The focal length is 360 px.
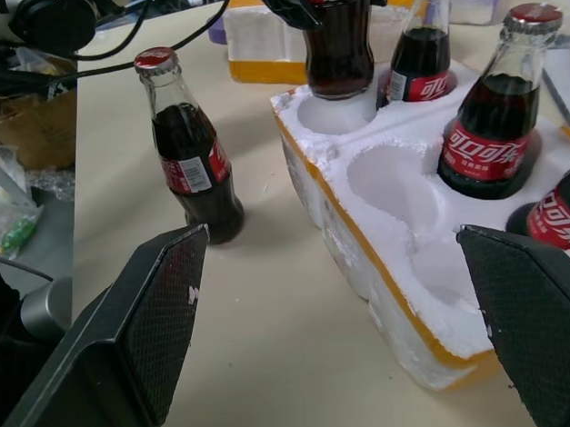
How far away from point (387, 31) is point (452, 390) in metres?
0.388

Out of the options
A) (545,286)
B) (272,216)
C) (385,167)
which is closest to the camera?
(545,286)

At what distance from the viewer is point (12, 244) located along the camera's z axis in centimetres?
137.7

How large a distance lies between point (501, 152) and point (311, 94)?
160 mm

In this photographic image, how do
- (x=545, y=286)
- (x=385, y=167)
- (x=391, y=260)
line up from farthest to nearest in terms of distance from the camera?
1. (x=385, y=167)
2. (x=391, y=260)
3. (x=545, y=286)

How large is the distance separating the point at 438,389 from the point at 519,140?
16.5 centimetres

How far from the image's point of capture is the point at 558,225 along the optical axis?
19.1cm

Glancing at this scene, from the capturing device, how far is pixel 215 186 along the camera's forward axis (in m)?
0.288

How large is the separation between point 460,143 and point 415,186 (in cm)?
4.1

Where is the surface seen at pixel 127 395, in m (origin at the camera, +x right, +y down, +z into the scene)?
(-0.027, 0.031, 0.060)

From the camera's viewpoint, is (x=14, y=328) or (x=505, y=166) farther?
(x=14, y=328)

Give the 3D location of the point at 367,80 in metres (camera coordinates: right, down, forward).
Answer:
(0.066, -0.106, 0.285)

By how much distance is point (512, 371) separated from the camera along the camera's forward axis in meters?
0.077

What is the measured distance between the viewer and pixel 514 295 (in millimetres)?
76

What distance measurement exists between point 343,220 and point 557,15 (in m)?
0.165

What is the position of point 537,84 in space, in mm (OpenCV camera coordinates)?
(156, -79, 220)

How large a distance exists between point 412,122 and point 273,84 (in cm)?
28.0

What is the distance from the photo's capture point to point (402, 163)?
0.261 metres

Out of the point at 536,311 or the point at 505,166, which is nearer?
the point at 536,311

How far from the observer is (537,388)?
0.226ft

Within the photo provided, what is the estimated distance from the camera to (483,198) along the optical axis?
25.1 centimetres

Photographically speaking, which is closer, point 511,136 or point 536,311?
point 536,311

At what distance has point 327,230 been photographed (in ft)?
0.957
